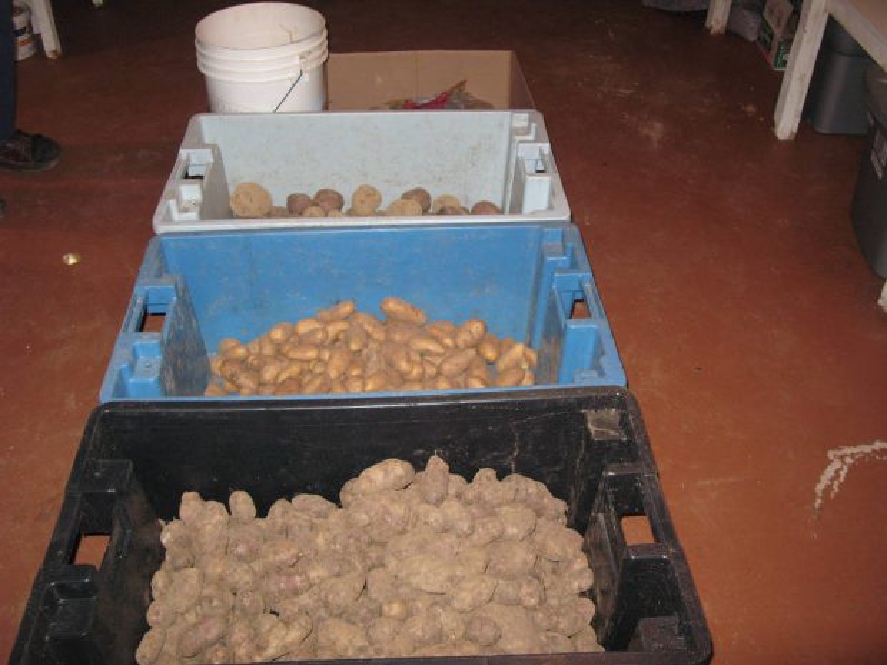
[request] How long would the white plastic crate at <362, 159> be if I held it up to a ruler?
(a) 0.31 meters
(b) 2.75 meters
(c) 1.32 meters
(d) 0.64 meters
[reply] (d) 0.64 meters
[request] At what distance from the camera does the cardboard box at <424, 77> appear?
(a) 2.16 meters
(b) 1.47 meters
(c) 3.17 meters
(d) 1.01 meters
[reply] (a) 2.16 meters
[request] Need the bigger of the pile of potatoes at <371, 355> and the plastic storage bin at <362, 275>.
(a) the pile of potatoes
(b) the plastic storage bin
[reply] (b) the plastic storage bin
